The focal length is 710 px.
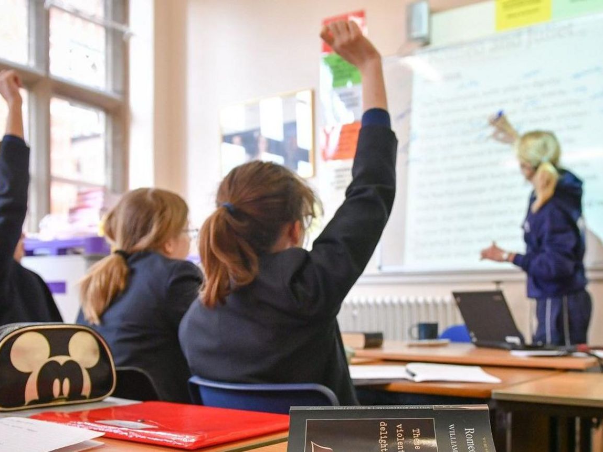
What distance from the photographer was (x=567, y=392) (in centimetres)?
147

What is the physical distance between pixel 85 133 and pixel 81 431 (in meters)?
4.88

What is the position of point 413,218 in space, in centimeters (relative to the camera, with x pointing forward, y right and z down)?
(441, 70, -4)

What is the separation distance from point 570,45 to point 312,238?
110 inches

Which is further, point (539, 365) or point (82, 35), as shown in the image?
point (82, 35)

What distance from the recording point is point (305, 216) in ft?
5.29

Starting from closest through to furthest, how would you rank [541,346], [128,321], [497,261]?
[128,321] → [541,346] → [497,261]

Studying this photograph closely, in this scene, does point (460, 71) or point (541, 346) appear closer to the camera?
point (541, 346)

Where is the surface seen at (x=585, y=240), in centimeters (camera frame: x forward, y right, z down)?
(374, 150, 8)

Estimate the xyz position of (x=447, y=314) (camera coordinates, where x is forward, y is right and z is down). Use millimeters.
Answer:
(4154, 856, 522)

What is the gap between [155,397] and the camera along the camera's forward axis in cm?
161

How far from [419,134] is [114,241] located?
2696mm

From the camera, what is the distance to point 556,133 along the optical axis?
12.8ft

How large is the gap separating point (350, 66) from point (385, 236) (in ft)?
3.98

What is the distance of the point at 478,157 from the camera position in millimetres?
4168

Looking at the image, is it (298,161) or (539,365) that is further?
(298,161)

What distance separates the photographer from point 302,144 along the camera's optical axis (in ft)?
16.5

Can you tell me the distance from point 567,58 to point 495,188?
0.81m

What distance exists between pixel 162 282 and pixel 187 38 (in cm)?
427

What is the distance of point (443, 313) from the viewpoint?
417 centimetres

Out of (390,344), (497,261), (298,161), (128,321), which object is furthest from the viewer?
(298,161)

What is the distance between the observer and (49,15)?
5135 millimetres

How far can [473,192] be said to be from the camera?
4.16 meters
